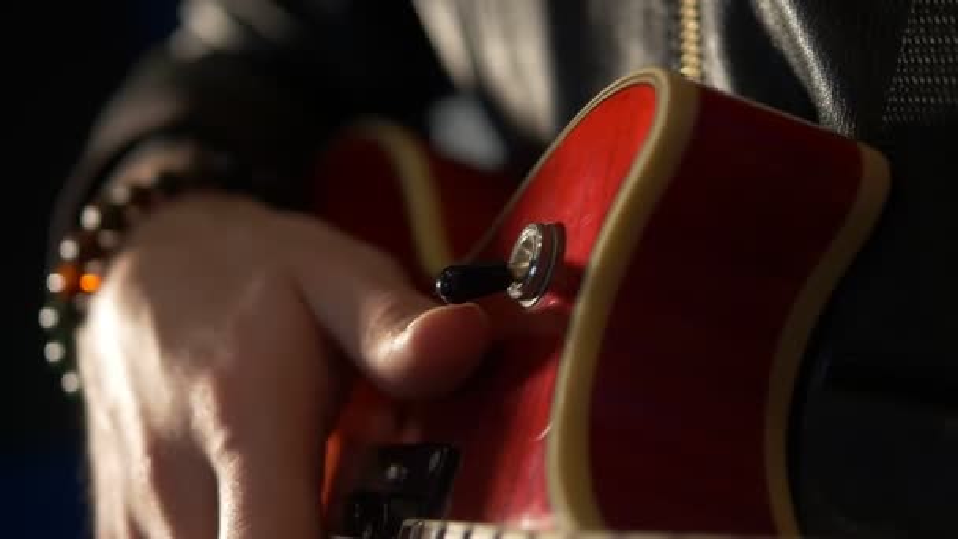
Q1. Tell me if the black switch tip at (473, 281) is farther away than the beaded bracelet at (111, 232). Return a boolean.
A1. False

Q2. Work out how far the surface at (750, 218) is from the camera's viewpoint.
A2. 0.342m.

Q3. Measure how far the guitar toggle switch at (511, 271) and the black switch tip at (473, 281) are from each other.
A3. 0.008m.

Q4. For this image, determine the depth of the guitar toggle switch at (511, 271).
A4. 0.363m.

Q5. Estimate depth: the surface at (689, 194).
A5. 0.338m.

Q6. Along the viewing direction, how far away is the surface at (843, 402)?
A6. 0.346m.

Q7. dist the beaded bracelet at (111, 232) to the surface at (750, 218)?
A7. 0.227m.

